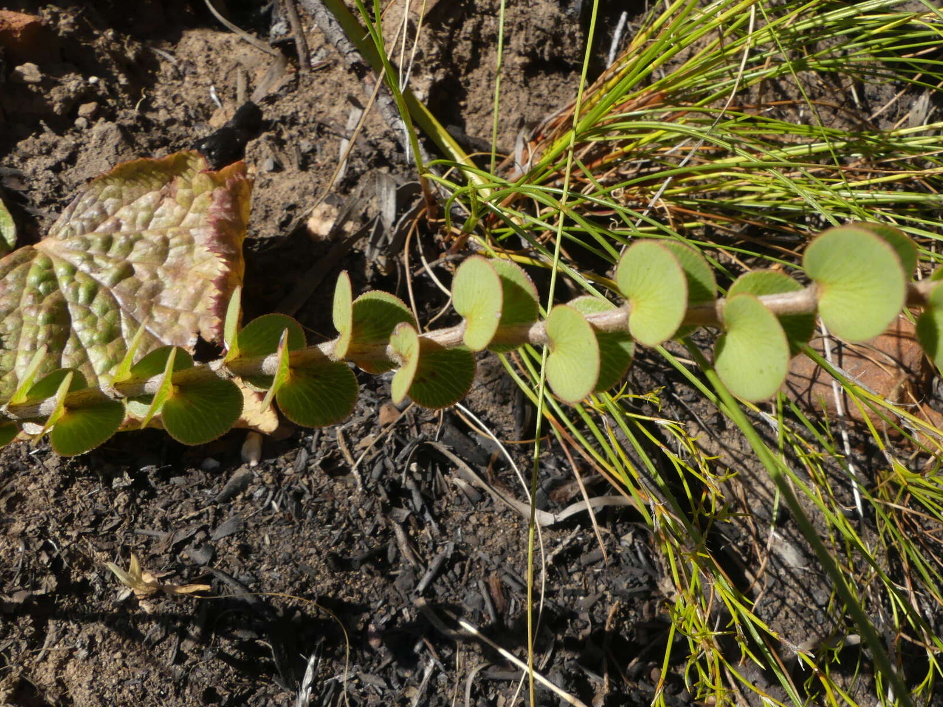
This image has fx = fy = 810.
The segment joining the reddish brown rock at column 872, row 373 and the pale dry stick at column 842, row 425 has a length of 0.016 metres.
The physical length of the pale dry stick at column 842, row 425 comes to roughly 0.042 metres.
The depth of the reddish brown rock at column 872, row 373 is 0.175 metres.
